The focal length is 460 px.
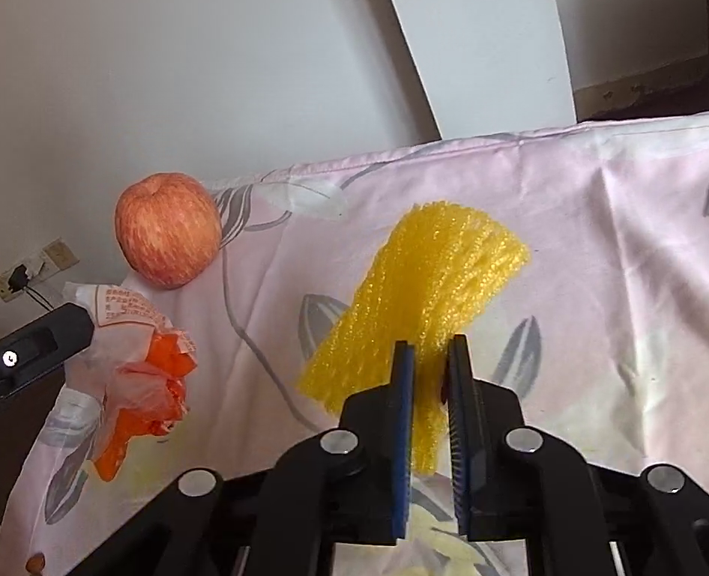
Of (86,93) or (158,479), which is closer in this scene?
(158,479)

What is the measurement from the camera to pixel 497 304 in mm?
209

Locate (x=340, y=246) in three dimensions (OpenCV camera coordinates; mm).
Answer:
(-9, -25, 283)

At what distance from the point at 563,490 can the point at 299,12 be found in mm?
865

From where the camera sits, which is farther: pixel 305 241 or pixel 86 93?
pixel 86 93

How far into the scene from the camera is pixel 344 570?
159 millimetres

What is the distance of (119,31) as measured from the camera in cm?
72.7

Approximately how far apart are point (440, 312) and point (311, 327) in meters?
0.137

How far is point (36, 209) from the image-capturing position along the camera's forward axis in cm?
101.3

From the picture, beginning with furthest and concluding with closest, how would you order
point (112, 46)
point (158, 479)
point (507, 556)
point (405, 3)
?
point (112, 46)
point (405, 3)
point (158, 479)
point (507, 556)

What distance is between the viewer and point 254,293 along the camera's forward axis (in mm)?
288

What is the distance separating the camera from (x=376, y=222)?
282mm

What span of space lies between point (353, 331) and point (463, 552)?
0.092m

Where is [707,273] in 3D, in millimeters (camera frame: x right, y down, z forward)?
(155, -2, 161)

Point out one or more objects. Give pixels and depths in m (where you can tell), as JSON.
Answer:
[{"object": "yellow foam fruit net", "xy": [426, 293]}, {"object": "cloth", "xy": [687, 302], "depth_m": 0.160}, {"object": "apple", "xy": [168, 231], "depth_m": 0.294}]

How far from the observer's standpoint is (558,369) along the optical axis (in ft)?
0.577

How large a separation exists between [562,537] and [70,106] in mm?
1107

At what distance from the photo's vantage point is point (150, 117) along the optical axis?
87.1 cm
